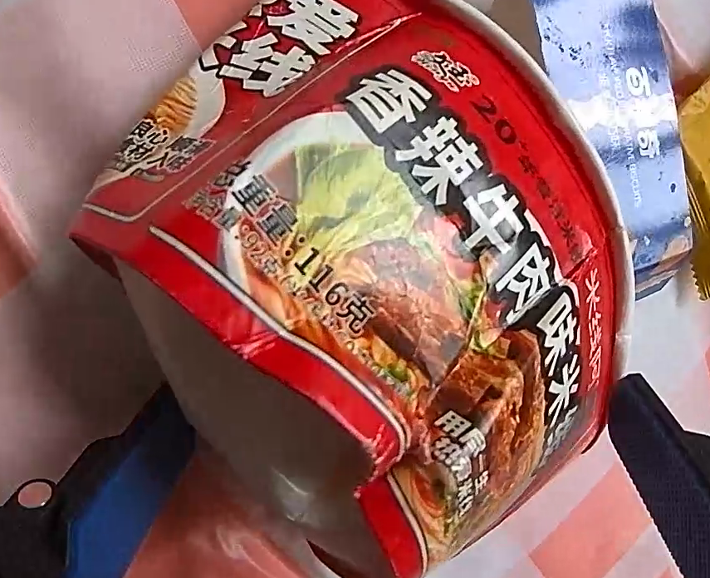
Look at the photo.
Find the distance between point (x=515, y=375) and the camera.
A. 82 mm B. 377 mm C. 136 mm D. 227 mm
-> A
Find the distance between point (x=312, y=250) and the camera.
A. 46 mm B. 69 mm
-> B
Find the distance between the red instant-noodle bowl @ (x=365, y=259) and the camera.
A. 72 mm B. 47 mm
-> A
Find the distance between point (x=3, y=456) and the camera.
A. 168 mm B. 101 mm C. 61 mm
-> B
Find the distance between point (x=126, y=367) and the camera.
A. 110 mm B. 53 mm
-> A
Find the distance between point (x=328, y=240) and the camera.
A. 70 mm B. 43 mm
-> A
